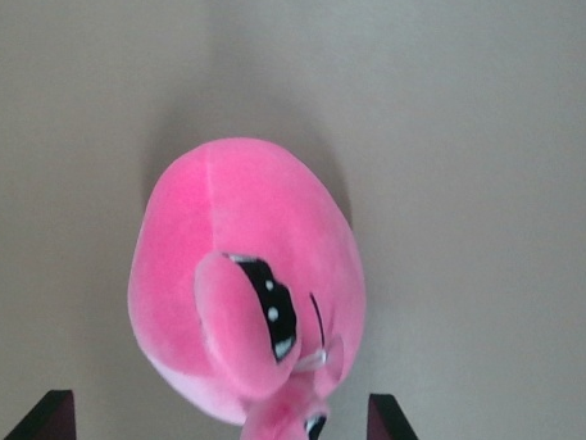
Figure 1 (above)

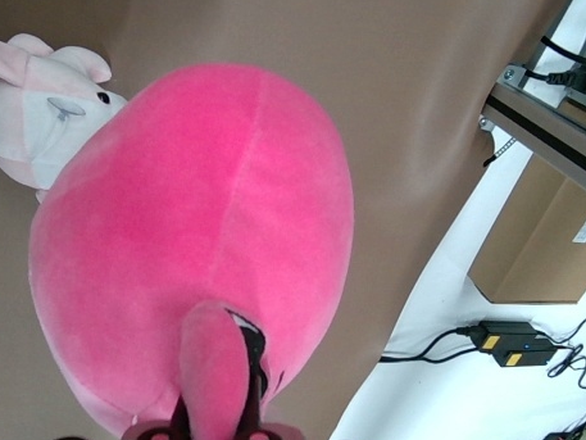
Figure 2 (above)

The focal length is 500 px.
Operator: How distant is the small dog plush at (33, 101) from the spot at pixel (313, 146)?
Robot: Around 25.0 cm.
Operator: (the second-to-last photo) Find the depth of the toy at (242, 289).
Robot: Around 18.8 cm.
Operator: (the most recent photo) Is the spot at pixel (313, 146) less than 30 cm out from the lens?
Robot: Yes.
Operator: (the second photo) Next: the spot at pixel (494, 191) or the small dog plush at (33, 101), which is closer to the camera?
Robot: The small dog plush at (33, 101).
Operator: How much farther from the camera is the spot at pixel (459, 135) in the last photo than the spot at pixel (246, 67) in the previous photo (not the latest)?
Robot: 30.6 cm.
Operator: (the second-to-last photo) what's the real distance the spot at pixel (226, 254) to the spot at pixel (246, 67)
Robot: Around 17.7 cm.
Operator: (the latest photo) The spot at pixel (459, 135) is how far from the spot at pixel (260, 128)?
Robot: Around 52.0 cm.
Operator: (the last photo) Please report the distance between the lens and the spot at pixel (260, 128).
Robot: Around 17.6 cm.
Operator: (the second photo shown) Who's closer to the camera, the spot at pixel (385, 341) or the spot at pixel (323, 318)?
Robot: The spot at pixel (323, 318).
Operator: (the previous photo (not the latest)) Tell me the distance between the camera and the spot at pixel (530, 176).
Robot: Around 35.0 cm.
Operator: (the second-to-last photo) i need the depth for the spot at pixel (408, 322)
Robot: Around 38.2 cm.
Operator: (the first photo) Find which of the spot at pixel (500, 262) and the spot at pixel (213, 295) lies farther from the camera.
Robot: The spot at pixel (500, 262).
